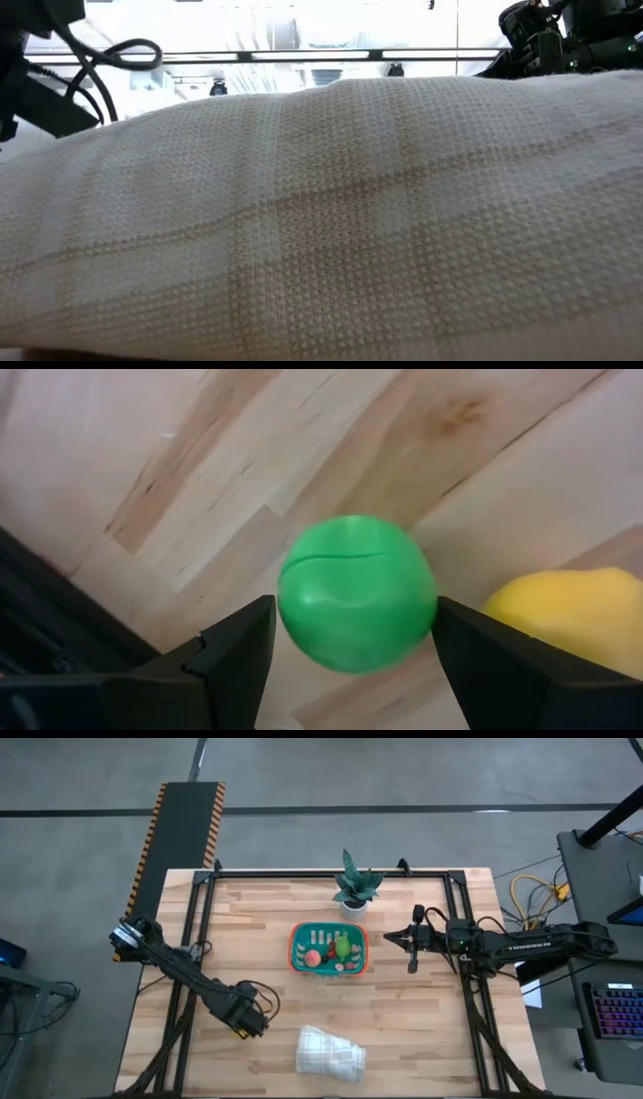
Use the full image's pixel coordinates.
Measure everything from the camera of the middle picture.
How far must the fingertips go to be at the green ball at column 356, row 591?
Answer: I'd put it at 2.4cm.
